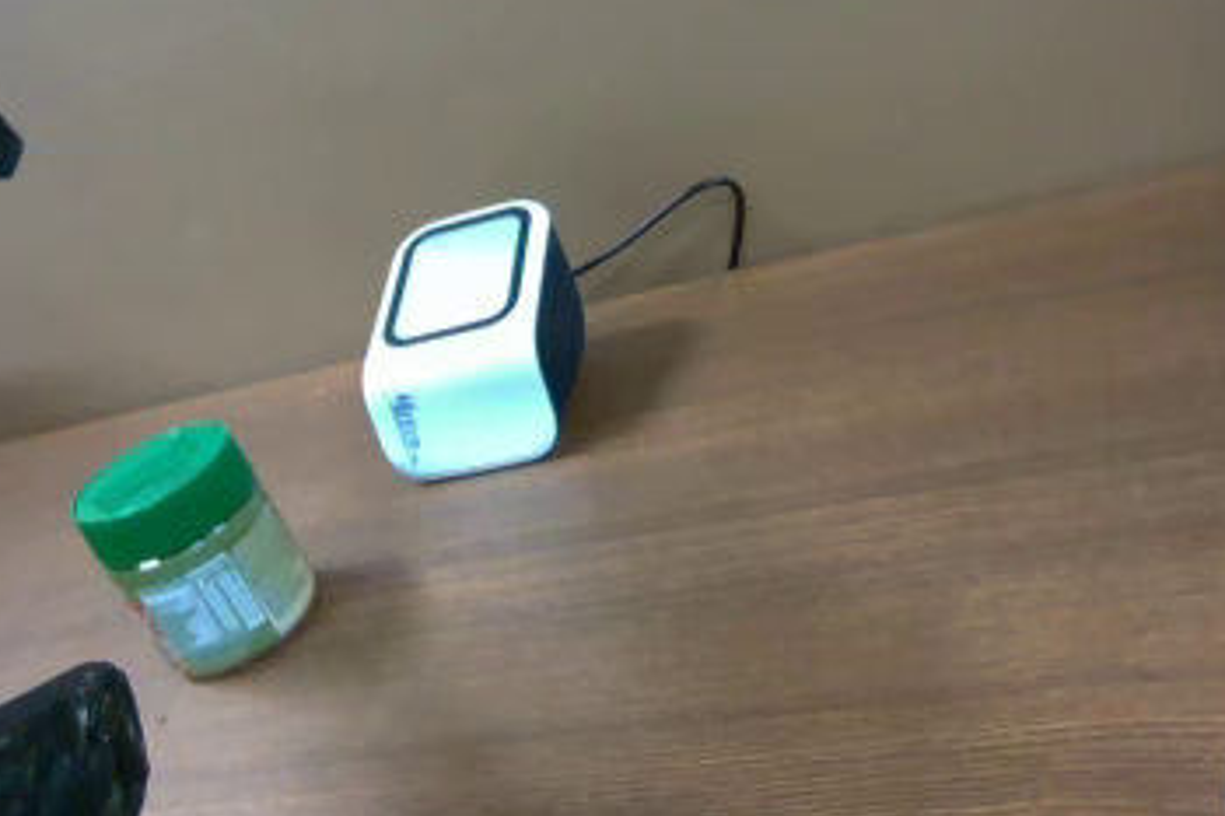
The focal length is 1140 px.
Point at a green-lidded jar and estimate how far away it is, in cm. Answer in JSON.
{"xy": [183, 530], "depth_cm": 42.8}
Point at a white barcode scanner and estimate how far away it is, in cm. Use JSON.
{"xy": [477, 327], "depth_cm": 52.1}
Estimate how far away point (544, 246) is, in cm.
54.9
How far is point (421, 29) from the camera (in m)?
0.62
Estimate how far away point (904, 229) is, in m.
0.63
